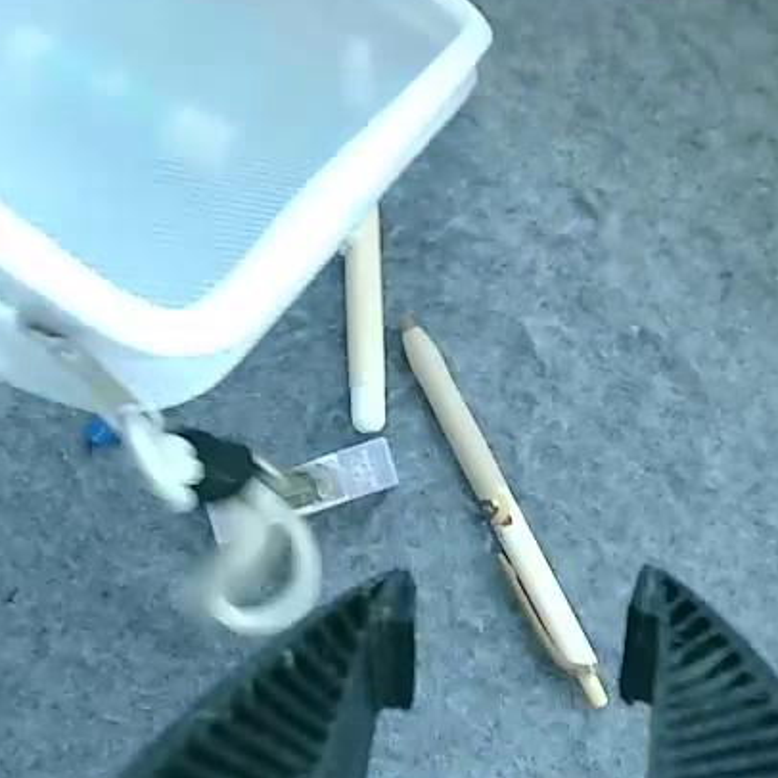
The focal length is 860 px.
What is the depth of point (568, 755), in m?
0.28
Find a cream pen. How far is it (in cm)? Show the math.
Location: (489, 501)
Opposite edges: (403, 327), (598, 707)
Apparent span = √((598 − 403)² + (707 − 327)²) = 427 px
Physical span ≈ 14.0 cm
Depth = focal length × physical span ÷ apparent span = 860 × 14.0 ÷ 427 = 28.2 cm
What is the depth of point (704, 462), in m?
0.30
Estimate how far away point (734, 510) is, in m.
0.30
